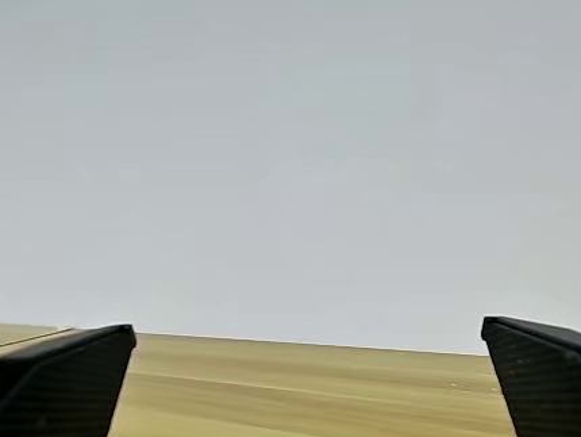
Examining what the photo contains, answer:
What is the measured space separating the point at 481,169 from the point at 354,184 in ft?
0.527

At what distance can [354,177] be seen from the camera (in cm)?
56.5

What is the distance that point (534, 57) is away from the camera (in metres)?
0.479

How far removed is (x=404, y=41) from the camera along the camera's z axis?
21.11 inches

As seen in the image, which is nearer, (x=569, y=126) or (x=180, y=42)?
(x=569, y=126)

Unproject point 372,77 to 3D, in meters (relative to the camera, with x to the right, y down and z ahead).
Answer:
(0.106, -0.176, 0.553)

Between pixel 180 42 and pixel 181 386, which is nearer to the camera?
pixel 181 386

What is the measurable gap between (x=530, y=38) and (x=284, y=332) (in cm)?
49.2

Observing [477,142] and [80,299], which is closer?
[477,142]

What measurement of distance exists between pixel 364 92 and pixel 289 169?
0.463 feet

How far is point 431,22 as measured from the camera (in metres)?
0.523

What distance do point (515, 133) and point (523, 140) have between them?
0.041ft

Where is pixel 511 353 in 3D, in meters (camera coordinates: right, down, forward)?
(0.048, 0.029, 0.083)

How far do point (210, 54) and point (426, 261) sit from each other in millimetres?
422

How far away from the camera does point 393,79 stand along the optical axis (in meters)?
0.542

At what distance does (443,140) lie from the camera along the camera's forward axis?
52.0 centimetres

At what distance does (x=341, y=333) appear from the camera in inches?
23.24

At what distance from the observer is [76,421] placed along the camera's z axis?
7.2 cm

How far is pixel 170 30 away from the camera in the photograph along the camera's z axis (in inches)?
26.13

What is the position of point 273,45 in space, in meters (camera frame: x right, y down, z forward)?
(-0.021, -0.230, 0.604)

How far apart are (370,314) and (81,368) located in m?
0.529
